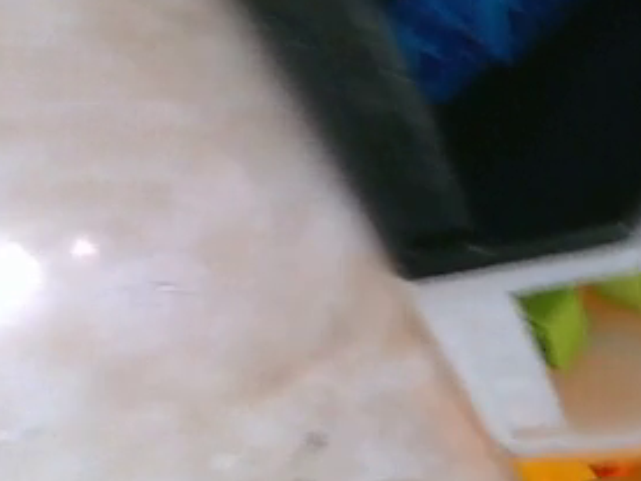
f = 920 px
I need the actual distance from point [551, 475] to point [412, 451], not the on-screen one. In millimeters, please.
Approx. 56 millimetres.
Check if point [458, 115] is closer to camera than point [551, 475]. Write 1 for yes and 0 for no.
1
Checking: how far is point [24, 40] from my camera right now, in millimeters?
Approx. 190 millimetres.
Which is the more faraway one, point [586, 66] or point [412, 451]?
Point [412, 451].
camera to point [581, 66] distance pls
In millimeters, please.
Approx. 273 millimetres.
